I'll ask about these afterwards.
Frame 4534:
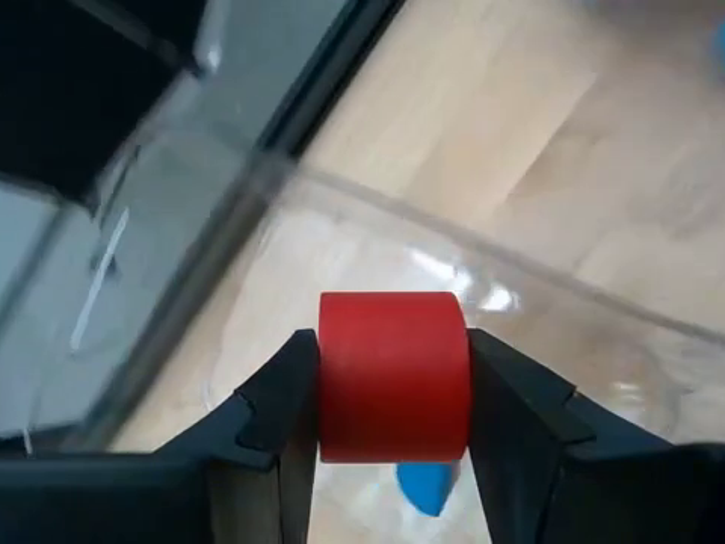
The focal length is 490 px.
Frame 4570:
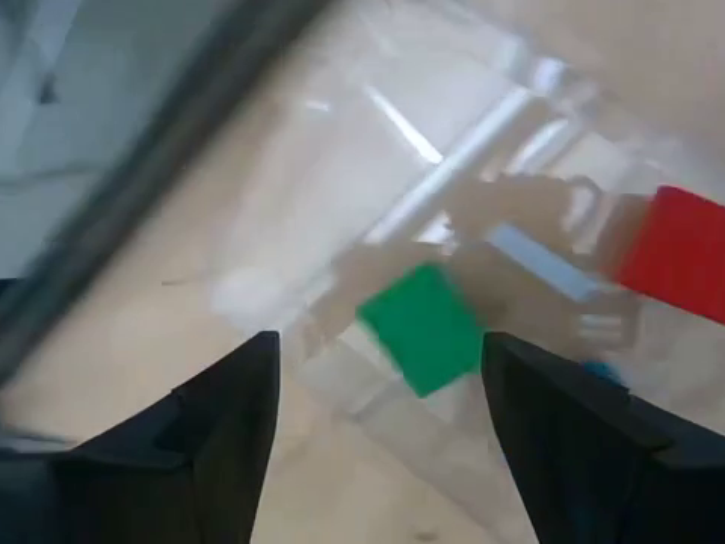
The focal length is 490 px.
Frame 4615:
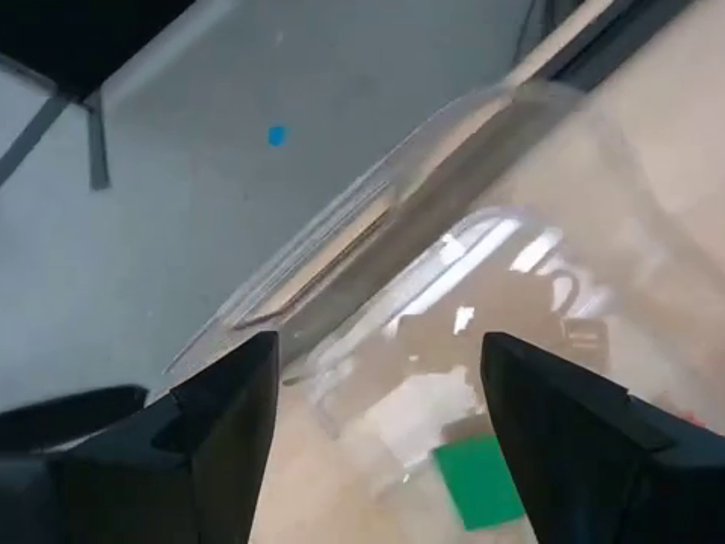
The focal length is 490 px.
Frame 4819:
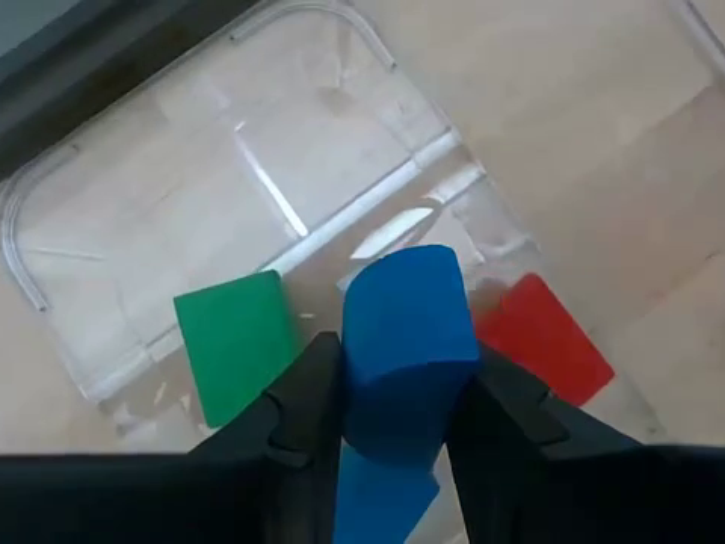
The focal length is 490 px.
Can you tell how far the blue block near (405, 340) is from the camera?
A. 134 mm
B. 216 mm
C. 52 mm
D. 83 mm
D
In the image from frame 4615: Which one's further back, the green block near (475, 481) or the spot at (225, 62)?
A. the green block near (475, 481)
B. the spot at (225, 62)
B
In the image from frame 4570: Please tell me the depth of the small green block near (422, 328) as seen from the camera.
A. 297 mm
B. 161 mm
B
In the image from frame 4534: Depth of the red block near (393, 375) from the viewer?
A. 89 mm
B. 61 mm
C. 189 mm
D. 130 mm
A
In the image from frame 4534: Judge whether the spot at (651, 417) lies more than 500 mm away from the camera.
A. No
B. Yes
A
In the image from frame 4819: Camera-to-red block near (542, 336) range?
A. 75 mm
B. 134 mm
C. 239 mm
B
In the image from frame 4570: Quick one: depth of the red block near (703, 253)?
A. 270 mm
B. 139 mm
B
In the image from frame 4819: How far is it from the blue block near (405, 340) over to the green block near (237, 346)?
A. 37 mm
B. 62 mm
B
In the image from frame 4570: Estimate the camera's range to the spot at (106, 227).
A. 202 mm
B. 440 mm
A
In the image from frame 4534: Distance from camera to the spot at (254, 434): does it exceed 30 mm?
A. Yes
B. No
A
